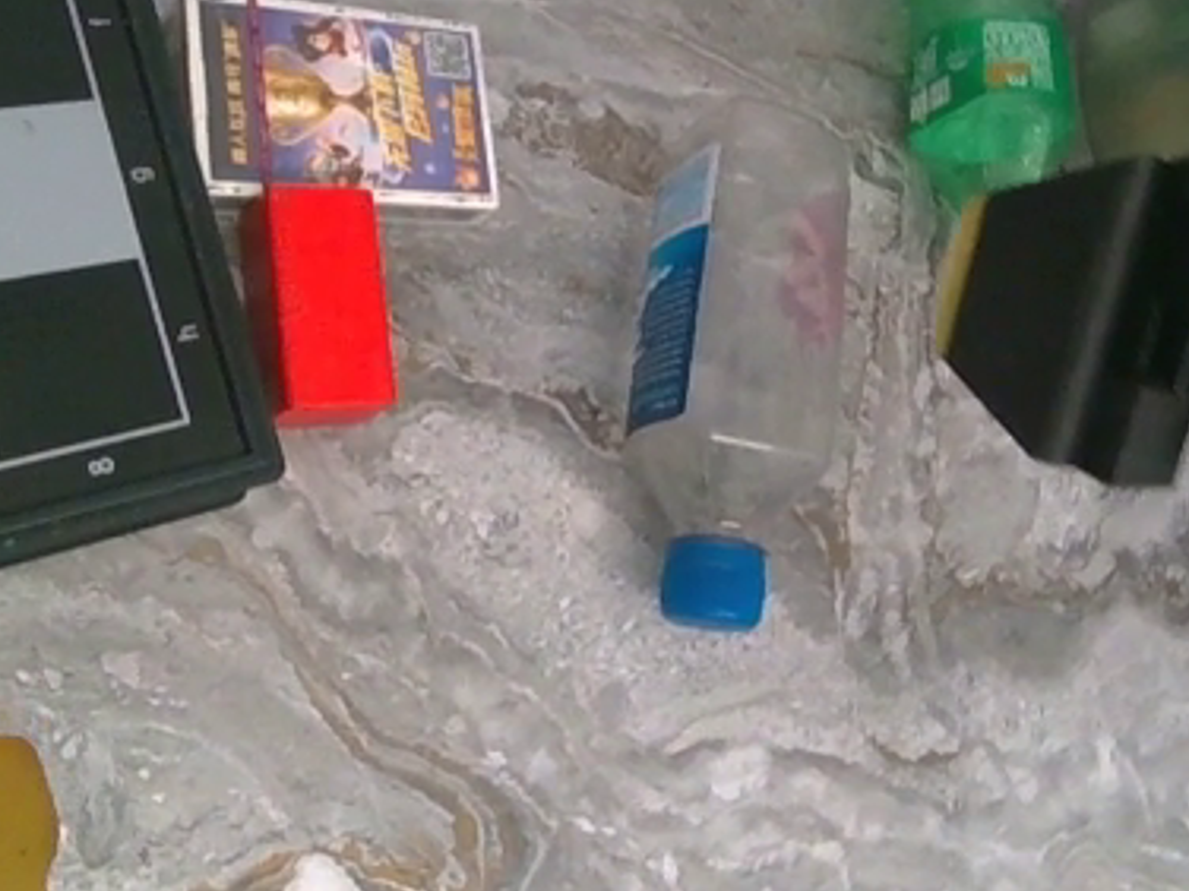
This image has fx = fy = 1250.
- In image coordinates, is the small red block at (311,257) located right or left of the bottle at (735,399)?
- Left
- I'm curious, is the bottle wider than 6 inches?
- Nope
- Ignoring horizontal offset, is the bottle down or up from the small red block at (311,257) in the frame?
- Down
